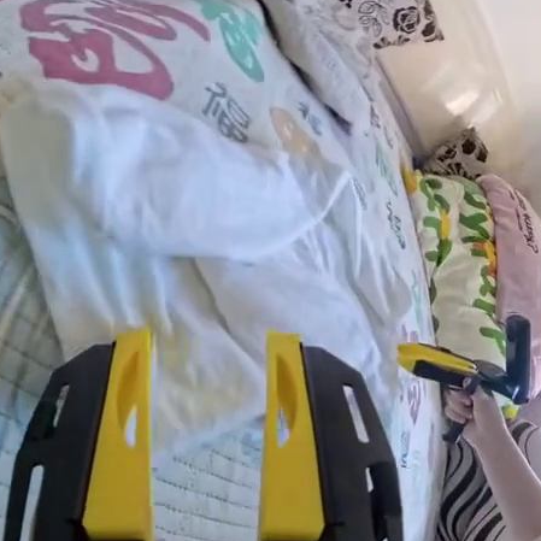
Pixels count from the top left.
From this vantage point, how far off is pixel x=453, y=528? A rough figure will do. Tell me briefly.
Answer:
Depth: 0.91 m.
what depth is pixel x=264, y=111 at
A rough figure will do. Tell me briefly.
Answer:
0.43 m, roughly.
Tell me which of pixel x=225, y=131 and pixel x=415, y=60 is more distant from the lens. Answer in a sentence.
Answer:
Pixel x=415, y=60 sits farther back.
I want to know how far pixel x=157, y=43 is from the camera. A rough figure will do. Tell me briefly.
Answer:
Roughly 0.28 m from the viewpoint.
Is pixel x=178, y=27 nearer to the camera than pixel x=3, y=478, or the other way round? Tell me briefly.
Answer:
Looks like pixel x=3, y=478.
